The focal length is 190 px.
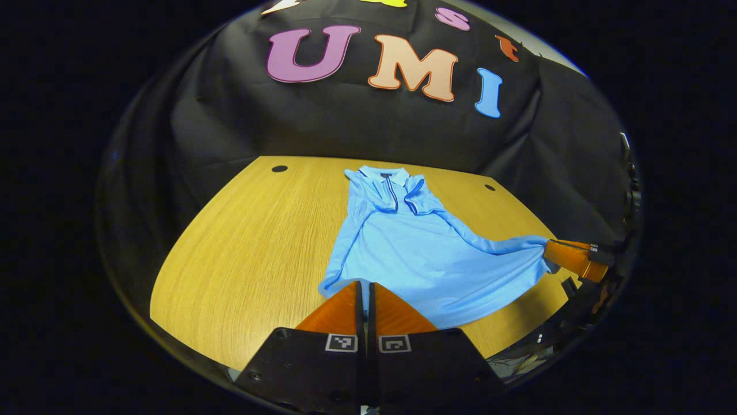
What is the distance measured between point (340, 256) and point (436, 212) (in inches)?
10.38

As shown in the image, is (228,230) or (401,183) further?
(401,183)

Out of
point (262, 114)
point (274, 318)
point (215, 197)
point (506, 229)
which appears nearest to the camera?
point (274, 318)

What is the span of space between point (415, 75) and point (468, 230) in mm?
581

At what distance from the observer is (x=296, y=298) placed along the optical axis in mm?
212

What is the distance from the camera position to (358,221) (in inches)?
13.98

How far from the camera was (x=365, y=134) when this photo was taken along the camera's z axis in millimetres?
604

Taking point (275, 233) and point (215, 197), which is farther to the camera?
point (215, 197)

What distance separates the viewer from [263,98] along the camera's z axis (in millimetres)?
443

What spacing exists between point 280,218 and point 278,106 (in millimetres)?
461

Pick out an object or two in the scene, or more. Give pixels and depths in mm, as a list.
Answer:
- table (242,259): 242 mm
- shirt (420,253): 315 mm

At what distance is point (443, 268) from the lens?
0.288 m

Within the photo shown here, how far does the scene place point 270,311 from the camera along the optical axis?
0.605ft

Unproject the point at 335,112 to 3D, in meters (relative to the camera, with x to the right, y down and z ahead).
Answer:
(-0.107, -0.374, 0.535)

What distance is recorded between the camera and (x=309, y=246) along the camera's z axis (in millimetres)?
297

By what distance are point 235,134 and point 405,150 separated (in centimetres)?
66.4

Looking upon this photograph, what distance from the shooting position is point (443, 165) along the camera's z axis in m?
0.723

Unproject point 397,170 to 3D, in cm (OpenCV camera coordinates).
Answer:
(9.8, -15.0, 59.8)
